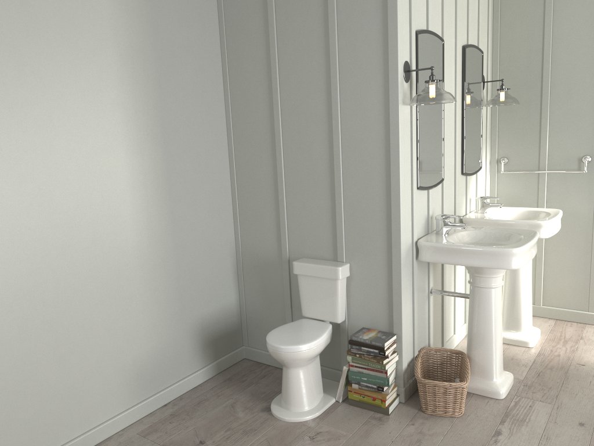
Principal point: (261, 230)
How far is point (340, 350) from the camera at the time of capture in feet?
10.2

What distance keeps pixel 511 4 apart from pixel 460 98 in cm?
102

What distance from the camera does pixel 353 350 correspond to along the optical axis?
9.25 ft

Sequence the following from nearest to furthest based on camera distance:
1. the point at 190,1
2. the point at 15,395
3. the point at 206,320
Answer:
1. the point at 15,395
2. the point at 190,1
3. the point at 206,320

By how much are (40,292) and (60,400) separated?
0.56 meters

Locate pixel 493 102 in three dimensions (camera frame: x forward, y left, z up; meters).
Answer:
(3.62, -1.64, 0.91)

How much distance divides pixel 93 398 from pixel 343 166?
71.8 inches

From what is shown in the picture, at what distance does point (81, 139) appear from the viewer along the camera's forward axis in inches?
99.0

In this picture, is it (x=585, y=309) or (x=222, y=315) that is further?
(x=585, y=309)

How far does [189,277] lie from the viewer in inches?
124

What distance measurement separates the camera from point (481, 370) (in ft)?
9.63

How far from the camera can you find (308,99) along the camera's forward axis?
2.93m

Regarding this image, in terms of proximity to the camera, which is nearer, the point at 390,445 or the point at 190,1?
the point at 390,445

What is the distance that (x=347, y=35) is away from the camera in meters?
2.71

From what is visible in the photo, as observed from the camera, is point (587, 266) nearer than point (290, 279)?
No

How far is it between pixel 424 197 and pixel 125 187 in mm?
1685

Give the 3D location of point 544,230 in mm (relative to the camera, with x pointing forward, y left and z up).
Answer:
(3198, -1771, 5)

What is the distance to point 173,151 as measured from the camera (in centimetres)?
299

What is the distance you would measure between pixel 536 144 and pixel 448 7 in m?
1.38

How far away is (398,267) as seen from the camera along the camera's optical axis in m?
2.76

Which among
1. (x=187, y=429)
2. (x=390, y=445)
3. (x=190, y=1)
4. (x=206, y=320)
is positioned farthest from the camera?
(x=206, y=320)

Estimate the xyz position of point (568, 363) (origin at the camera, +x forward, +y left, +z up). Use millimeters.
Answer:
(3236, -1937, -834)

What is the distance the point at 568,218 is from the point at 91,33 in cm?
346
